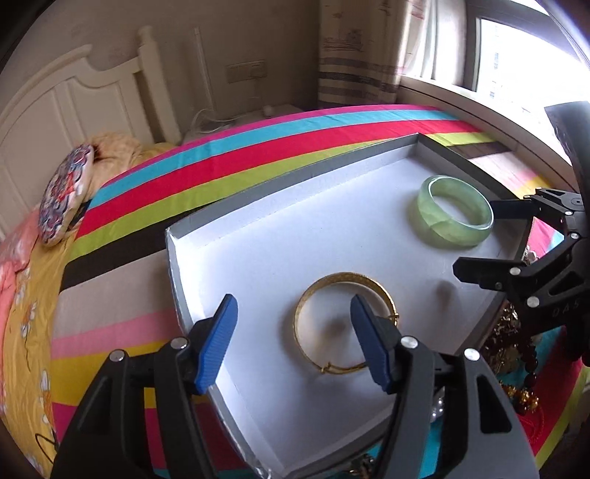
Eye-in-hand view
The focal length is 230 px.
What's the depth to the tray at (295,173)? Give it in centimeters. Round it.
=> 18
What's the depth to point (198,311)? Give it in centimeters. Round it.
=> 13
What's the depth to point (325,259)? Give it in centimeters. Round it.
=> 16
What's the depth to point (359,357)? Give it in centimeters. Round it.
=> 11
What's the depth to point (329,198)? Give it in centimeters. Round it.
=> 20
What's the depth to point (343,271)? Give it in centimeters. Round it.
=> 15
